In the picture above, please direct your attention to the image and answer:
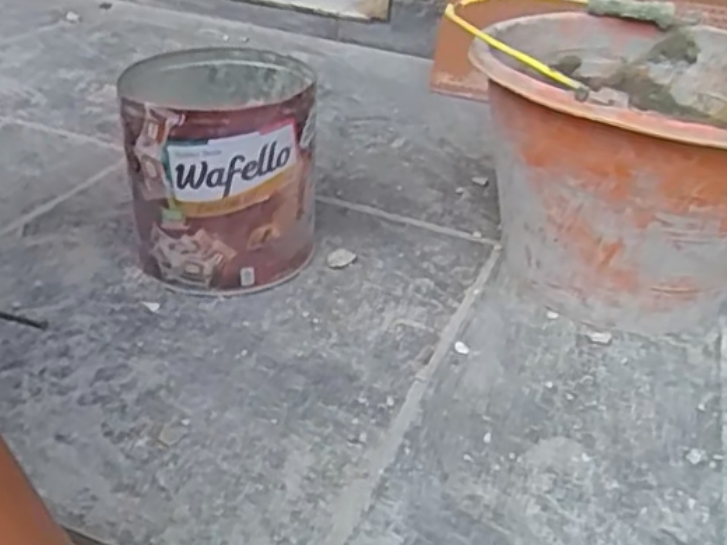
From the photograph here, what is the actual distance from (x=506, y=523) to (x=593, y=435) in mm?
97

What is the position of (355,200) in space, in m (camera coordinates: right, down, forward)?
(-0.007, -0.073, 0.775)

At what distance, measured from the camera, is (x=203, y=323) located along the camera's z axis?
1.981 ft

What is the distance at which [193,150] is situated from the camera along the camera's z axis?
56.6 centimetres

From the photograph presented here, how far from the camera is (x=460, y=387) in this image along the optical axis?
1.818 feet

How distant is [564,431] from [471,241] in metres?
0.243

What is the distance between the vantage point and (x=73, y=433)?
509 mm

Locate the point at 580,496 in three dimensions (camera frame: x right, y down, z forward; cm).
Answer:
(13.1, 13.3, 47.8)

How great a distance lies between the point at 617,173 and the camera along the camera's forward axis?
1.722ft

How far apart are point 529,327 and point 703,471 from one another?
0.549 ft

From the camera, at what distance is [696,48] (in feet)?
2.189

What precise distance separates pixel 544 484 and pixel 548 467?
1.3 cm

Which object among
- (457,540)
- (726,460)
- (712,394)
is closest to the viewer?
(457,540)

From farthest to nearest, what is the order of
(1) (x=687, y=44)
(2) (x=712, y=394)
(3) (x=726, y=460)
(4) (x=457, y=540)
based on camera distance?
(1) (x=687, y=44)
(2) (x=712, y=394)
(3) (x=726, y=460)
(4) (x=457, y=540)

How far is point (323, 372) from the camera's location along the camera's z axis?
562 millimetres

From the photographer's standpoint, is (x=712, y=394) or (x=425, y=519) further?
(x=712, y=394)

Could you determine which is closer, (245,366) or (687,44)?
(245,366)

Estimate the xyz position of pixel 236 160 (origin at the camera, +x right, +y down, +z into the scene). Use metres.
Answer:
(-0.091, -0.083, 0.572)

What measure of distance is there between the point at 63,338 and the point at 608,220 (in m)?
0.400

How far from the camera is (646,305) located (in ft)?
1.935

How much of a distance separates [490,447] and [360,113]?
22.19 inches

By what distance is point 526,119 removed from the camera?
557mm

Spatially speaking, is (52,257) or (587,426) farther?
(52,257)
